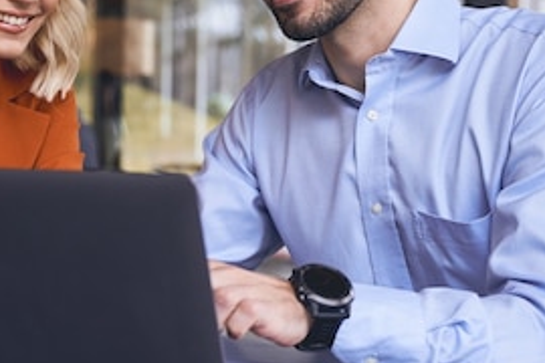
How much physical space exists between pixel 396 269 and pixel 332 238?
0.09 metres

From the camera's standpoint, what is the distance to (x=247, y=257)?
185 centimetres

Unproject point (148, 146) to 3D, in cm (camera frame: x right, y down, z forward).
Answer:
(-73, -21, 761)

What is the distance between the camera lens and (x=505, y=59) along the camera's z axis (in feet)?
5.37

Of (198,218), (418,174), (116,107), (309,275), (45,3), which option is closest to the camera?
(198,218)

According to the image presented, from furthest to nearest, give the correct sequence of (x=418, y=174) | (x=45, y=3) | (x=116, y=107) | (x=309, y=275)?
(x=116, y=107)
(x=45, y=3)
(x=418, y=174)
(x=309, y=275)

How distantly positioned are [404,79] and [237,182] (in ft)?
0.95

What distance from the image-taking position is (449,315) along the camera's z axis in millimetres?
1318

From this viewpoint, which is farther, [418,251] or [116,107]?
[116,107]

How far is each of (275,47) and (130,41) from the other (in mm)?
916

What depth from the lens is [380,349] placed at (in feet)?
4.23

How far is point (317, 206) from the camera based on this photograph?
1.75 metres

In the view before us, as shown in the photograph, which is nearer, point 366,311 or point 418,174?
point 366,311

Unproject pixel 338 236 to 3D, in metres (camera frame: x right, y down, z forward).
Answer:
(0.09, 0.07, 1.72)

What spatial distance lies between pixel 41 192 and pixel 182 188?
0.12 metres

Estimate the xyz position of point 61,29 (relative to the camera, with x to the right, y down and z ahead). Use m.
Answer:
(-0.35, -0.25, 2.13)

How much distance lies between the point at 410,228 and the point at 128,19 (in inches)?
248

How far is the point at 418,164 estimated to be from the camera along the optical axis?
166 cm

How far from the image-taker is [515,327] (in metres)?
1.33

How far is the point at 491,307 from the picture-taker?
1340 mm

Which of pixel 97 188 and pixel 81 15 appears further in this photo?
pixel 81 15

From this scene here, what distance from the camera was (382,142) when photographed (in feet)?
5.53

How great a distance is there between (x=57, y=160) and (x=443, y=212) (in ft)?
2.33
